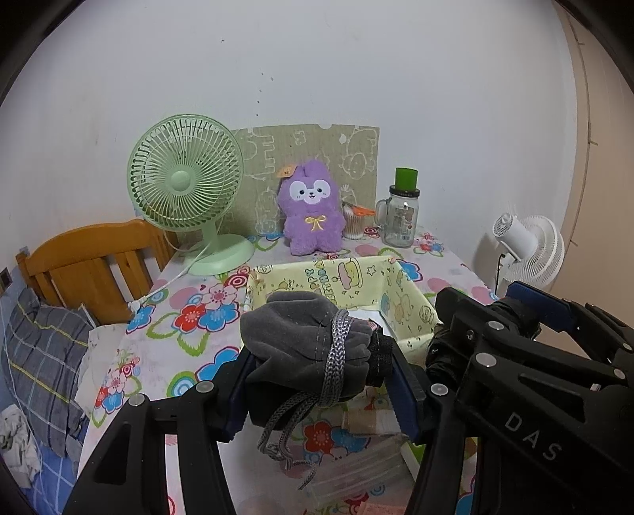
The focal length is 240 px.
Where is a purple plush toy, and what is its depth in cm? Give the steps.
Position in the image: (309, 195)
Opposite edges: (285, 213), (339, 203)
Span in pixels = sqrt((339 - 285)^2 + (213 - 203)^2) = 55 px
True span ≈ 12.4 cm
Depth = focal length * true span / span in pixels = 240 * 12.4 / 55 = 54.1 cm
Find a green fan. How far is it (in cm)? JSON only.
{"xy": [186, 167], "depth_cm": 32.0}
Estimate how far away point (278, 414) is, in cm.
8.4
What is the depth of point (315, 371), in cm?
8.6
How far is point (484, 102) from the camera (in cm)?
48.5
